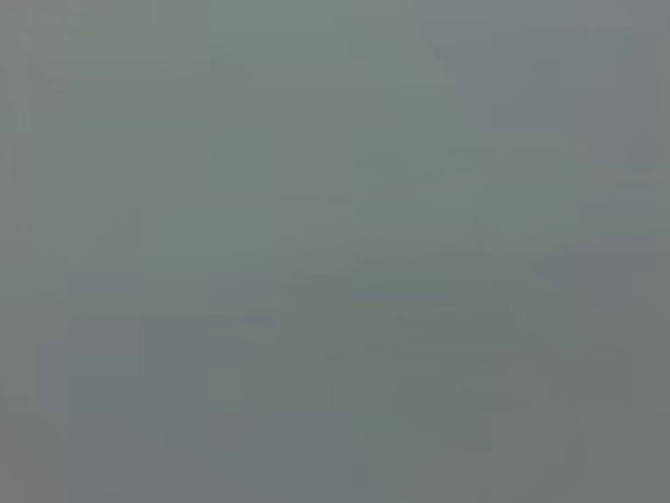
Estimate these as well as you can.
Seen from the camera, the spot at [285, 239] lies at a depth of 44 centimeters.
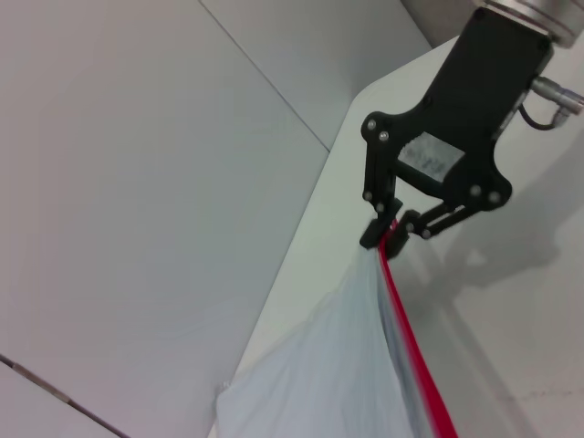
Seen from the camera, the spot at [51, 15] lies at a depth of 42 centimeters.
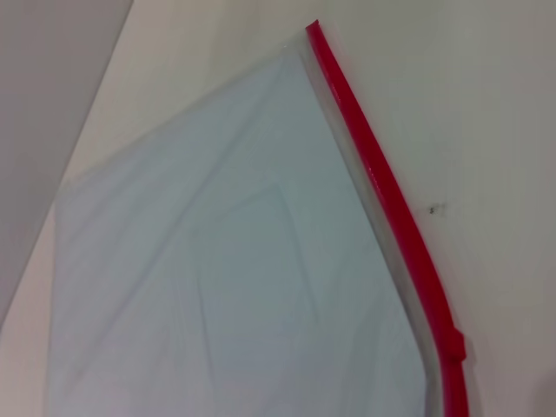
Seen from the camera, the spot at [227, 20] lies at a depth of 42 centimeters.
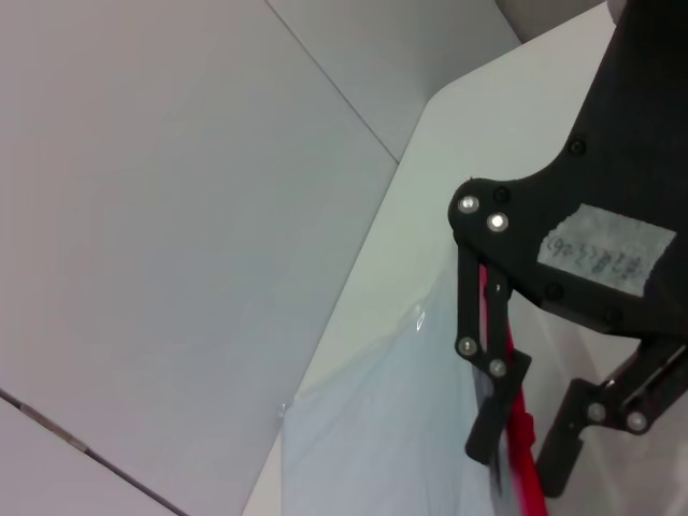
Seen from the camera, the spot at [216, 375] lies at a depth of 45 centimeters.
